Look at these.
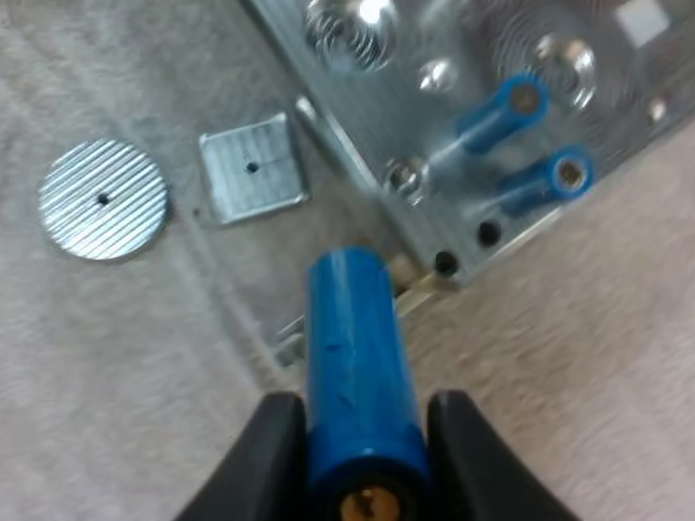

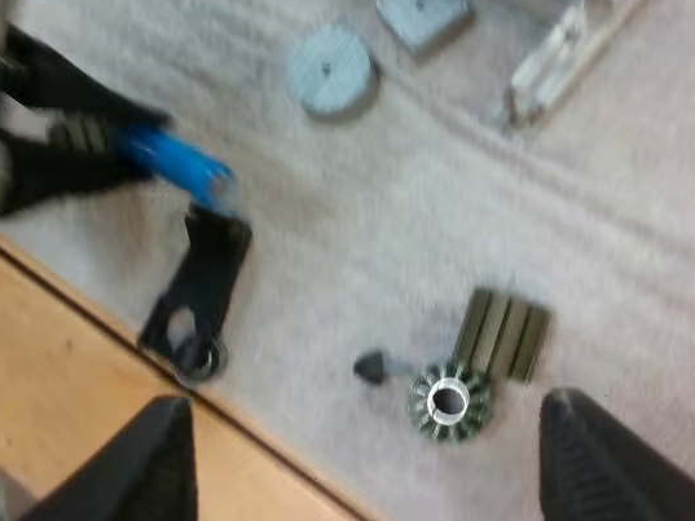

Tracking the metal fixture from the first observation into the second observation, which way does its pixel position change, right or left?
Right.
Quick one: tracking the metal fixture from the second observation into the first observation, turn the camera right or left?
Left.
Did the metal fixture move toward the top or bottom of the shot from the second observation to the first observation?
Top.
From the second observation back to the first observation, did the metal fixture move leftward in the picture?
Yes.
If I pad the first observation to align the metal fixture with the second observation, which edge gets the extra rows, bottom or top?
Top.
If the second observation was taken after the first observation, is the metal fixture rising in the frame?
No.
